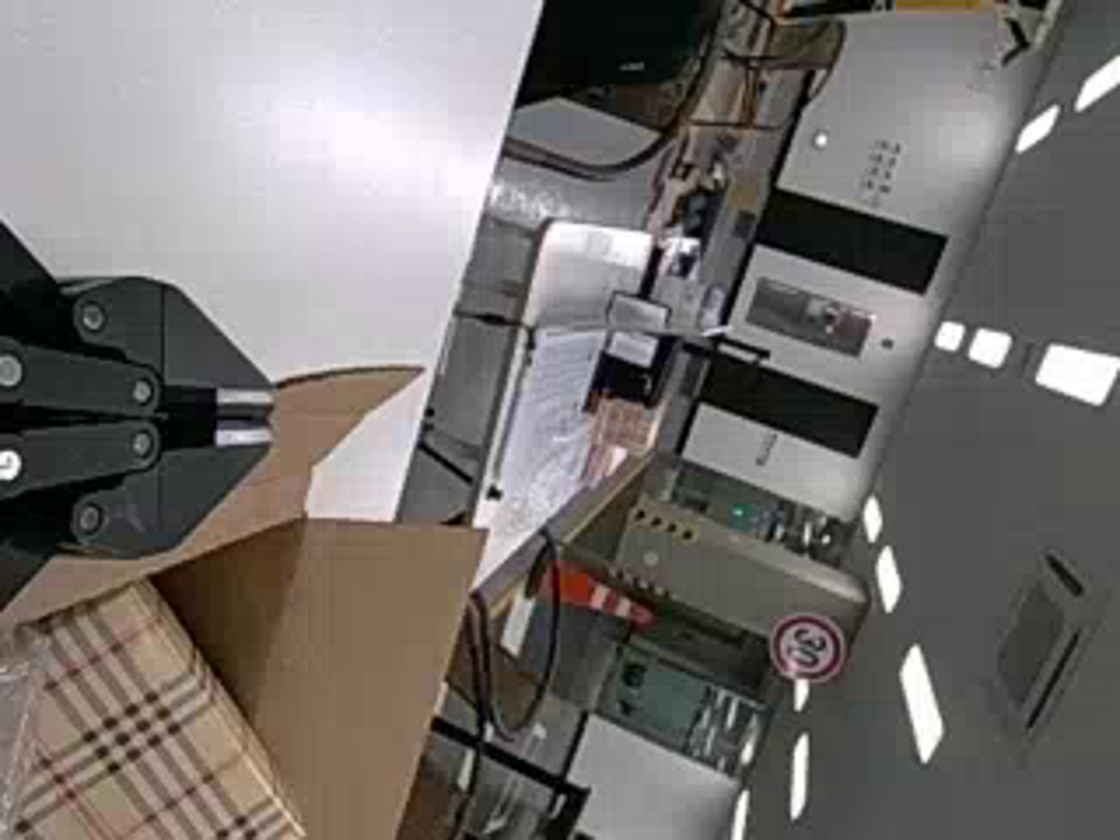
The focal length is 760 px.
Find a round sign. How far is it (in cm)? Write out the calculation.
Position in the image: (806, 642)
Opposite edges: (771, 649), (845, 649)
Span in the image = 845 - 771 = 74 px
True span ≈ 44.5 cm
Distance = focal length * true span / span in the image = 760 * 44.5 / 74 = 457.0 cm
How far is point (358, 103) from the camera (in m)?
0.375
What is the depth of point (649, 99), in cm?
127.3
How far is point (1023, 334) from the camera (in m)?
6.011
